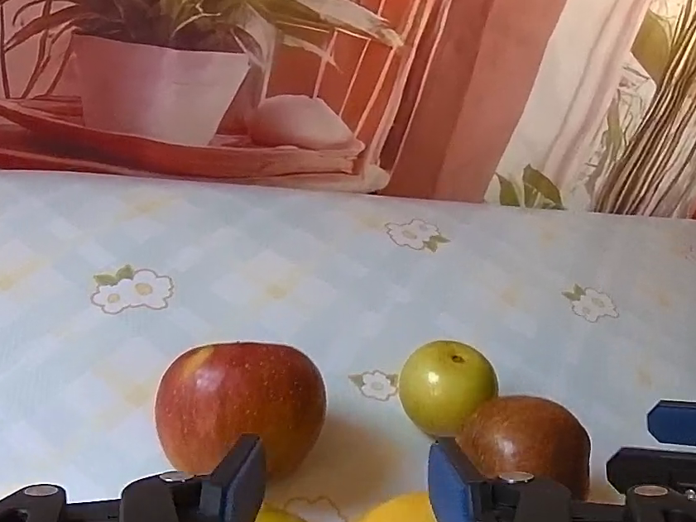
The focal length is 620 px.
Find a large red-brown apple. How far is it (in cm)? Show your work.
Position in the image: (229, 391)
Opposite edges: (155, 405), (324, 412)
Size in pixels = sqrt((324 - 155)^2 + (412 - 405)^2) = 169 px
True size ≈ 6.7 cm
Distance = focal length * true size / size in pixels = 620 * 6.7 / 169 = 24.6 cm
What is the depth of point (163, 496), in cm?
9.5
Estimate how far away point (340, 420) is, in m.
0.294
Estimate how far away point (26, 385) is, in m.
0.261
